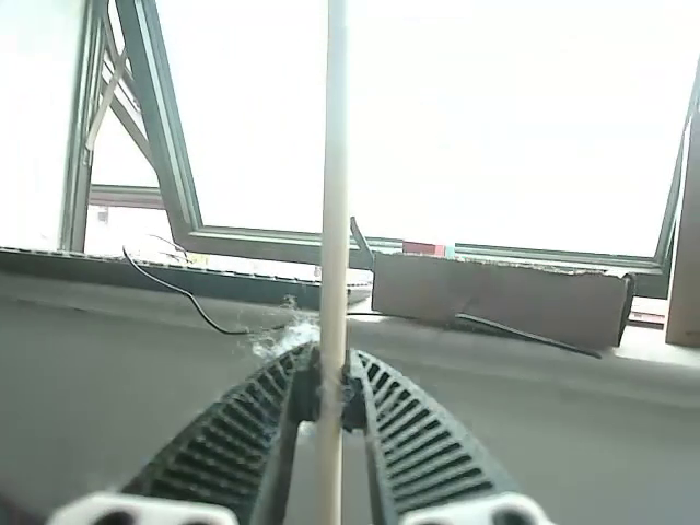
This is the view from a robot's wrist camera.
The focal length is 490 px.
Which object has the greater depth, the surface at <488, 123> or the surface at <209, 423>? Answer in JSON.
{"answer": "surface at <488, 123>"}
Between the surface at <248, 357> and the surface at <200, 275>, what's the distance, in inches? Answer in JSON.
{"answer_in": 3.4}
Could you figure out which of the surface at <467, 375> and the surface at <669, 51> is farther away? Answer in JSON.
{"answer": "surface at <669, 51>"}
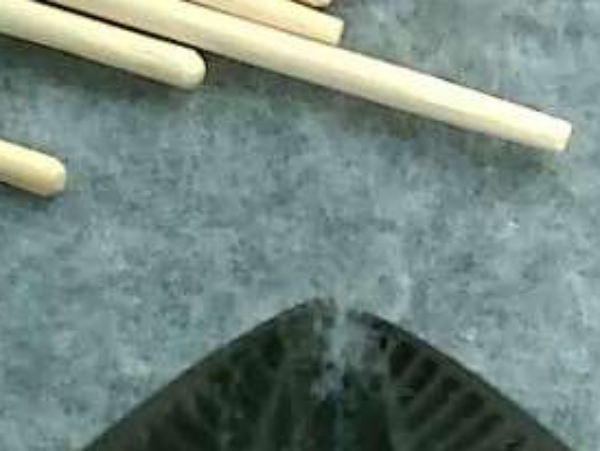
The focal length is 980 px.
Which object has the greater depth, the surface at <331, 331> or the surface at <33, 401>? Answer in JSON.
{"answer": "surface at <33, 401>"}
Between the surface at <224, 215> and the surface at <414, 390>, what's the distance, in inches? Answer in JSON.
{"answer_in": 1.8}
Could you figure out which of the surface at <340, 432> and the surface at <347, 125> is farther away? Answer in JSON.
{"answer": "surface at <347, 125>"}
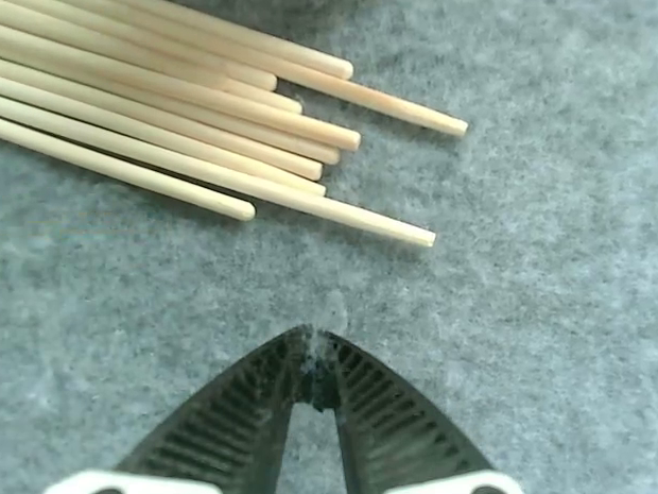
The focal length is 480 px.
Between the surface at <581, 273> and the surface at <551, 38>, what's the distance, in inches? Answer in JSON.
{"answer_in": 2.9}
